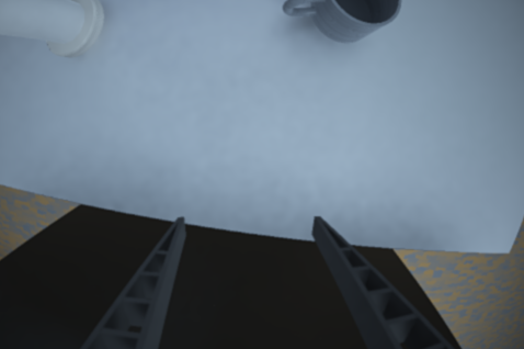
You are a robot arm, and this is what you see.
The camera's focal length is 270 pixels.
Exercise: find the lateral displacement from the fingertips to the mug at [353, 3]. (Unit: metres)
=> About 0.130 m right.
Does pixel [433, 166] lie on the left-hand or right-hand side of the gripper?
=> Pixel [433, 166]? right.
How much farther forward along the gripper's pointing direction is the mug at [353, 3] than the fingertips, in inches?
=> I'd say 6.9 in.
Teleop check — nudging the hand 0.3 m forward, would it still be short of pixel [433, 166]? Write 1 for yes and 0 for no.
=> 0
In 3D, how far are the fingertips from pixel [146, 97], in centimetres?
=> It measures 23.6 cm.
